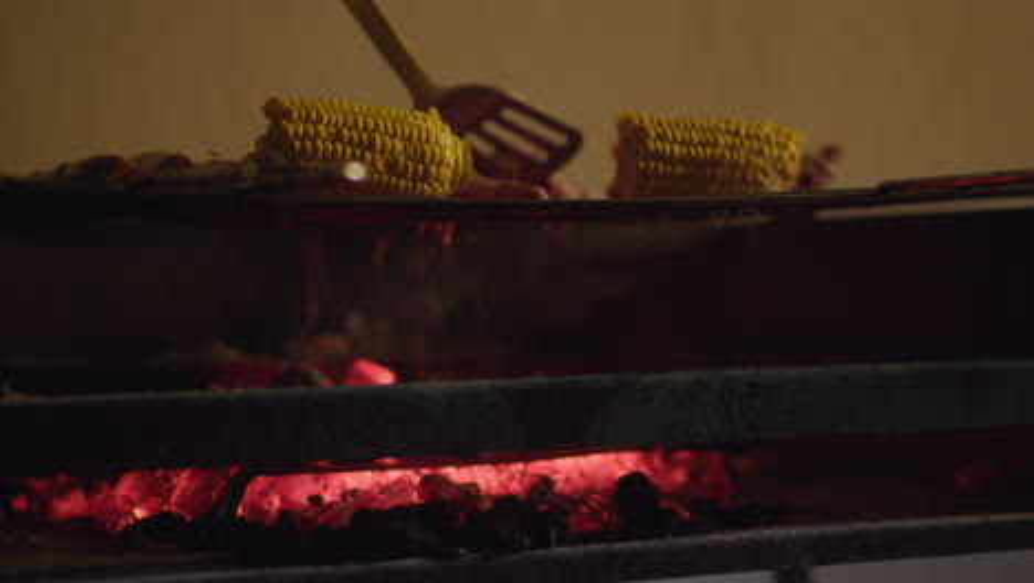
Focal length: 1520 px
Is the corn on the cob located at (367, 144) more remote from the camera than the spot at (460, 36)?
nope

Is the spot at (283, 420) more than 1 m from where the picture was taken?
nope

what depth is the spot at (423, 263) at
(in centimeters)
97.6 cm

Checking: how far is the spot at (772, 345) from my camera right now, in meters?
0.953 m

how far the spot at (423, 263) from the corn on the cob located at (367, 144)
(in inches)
11.1 in

